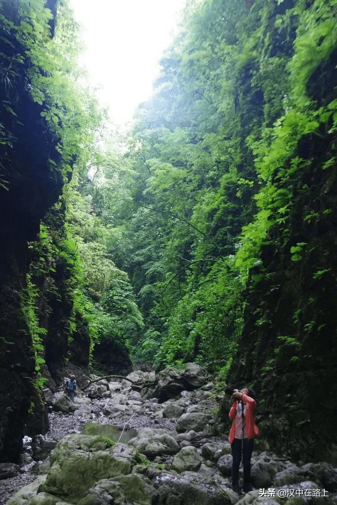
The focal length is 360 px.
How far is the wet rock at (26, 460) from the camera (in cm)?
694.9
